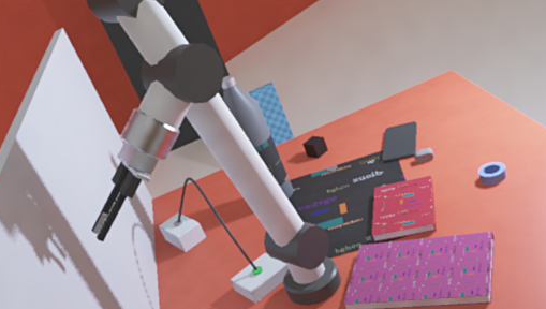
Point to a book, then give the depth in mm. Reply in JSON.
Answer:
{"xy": [423, 273], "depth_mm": 1143}

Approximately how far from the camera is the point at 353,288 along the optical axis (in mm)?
1172

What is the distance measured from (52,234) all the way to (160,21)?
1.072 feet

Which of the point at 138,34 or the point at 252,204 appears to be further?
the point at 252,204

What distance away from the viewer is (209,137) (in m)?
1.030

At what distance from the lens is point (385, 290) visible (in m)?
1.138

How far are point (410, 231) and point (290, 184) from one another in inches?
14.75

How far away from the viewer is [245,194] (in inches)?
43.25

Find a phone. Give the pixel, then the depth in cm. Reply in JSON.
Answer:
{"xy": [399, 142], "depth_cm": 158.3}

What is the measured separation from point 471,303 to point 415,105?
0.764 m

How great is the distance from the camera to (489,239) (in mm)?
1159

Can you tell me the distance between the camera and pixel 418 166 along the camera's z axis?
4.848 feet

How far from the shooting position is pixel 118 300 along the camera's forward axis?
109.0cm

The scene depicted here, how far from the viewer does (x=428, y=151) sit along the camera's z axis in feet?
4.840

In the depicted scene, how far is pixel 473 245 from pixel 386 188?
28.7cm

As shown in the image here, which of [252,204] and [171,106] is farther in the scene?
[252,204]

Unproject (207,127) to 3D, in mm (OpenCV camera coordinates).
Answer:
(-99, -41, 1017)

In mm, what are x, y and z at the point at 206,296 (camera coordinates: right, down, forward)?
(-133, 285, 1333)
